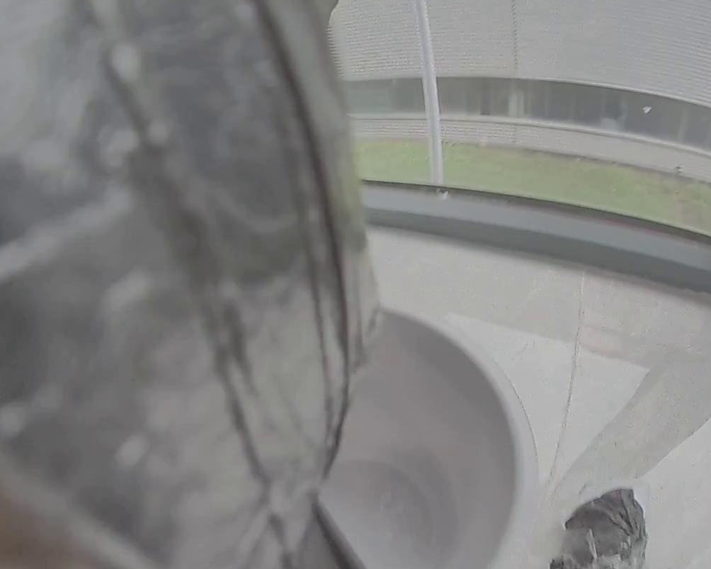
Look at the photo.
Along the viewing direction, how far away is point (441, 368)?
0.233 meters.
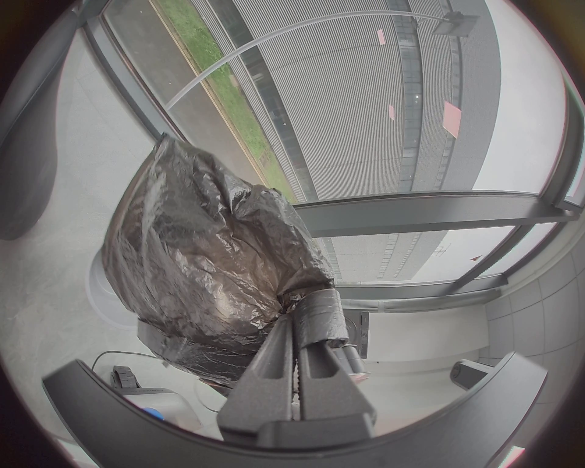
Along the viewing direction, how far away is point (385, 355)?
1.577 meters.
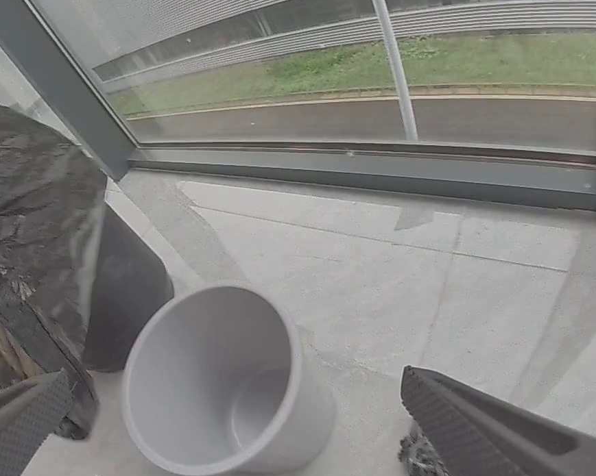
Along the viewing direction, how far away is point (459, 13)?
0.457 meters.
